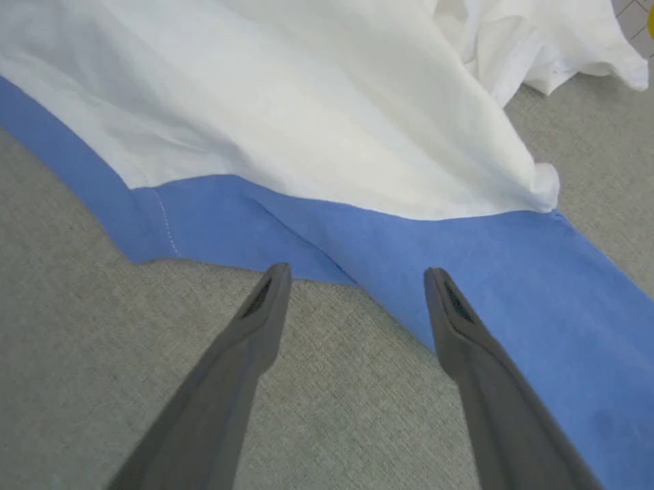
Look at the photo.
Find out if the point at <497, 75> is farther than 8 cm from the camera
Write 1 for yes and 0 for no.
1
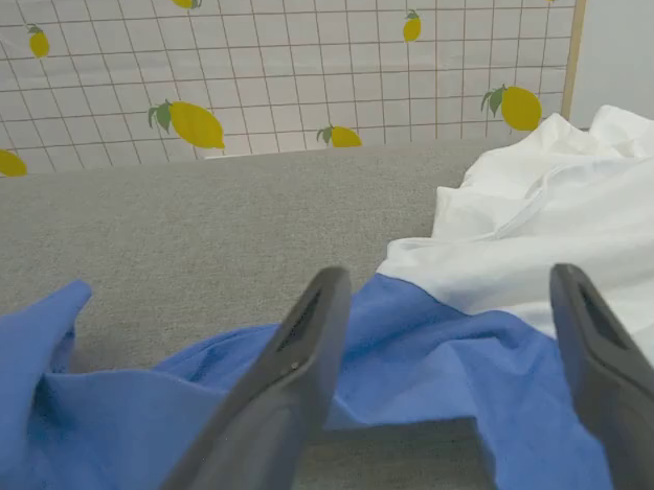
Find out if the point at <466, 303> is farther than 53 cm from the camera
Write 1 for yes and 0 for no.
0
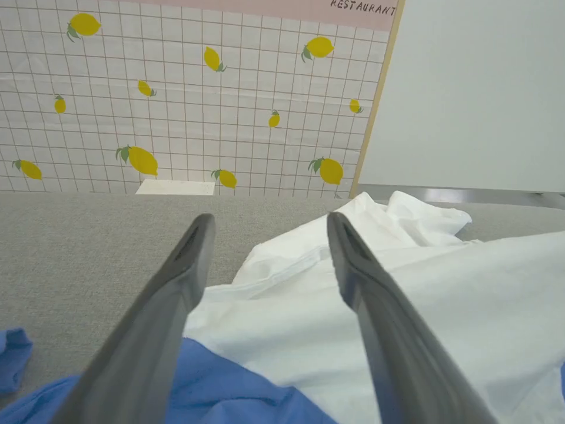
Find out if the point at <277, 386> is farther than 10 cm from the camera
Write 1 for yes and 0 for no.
1
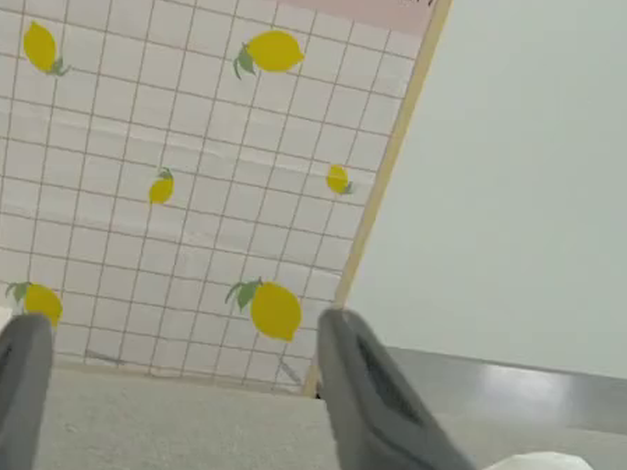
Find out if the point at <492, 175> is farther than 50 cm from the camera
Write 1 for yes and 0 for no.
1
